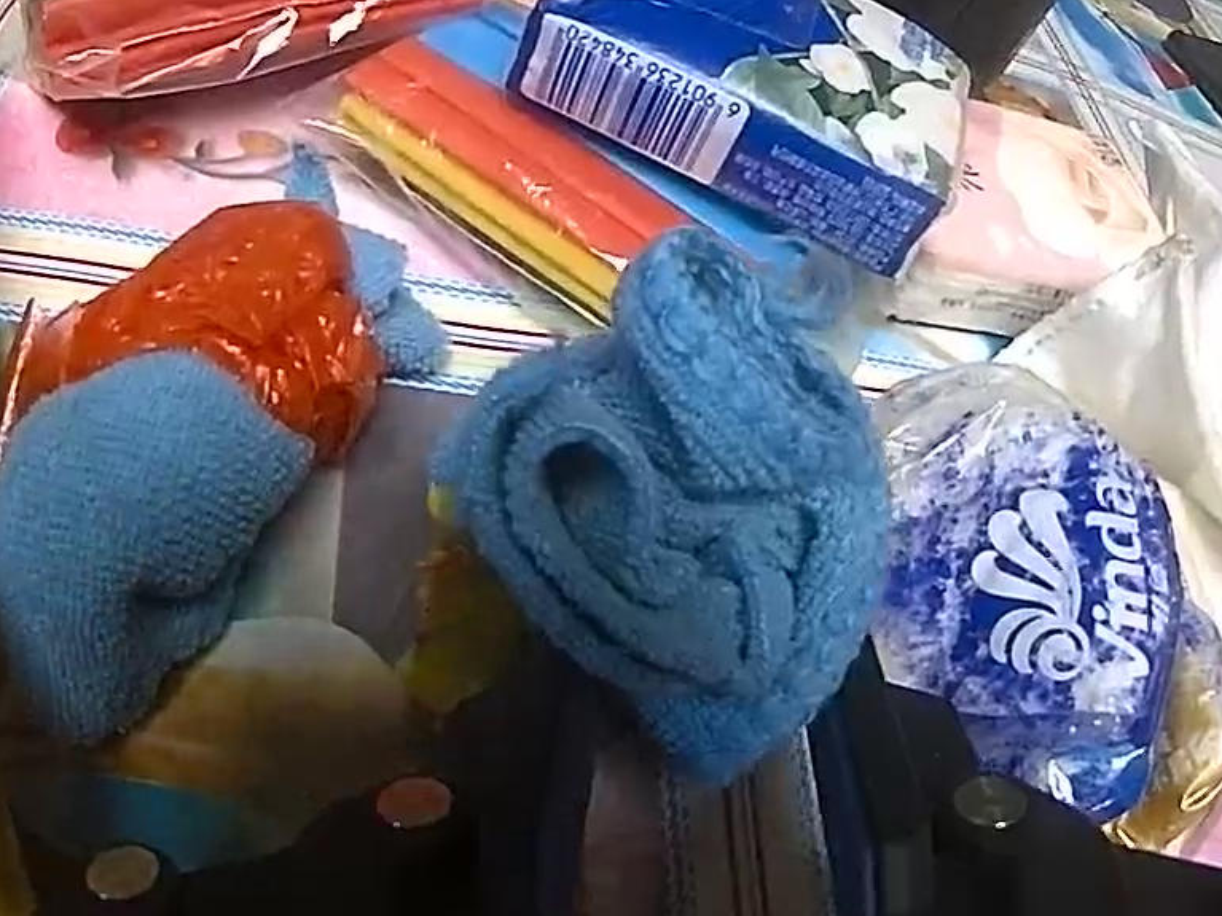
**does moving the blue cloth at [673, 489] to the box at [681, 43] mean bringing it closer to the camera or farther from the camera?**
Farther

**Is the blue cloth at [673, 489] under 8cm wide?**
Yes

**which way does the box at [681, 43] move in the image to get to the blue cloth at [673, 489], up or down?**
Down

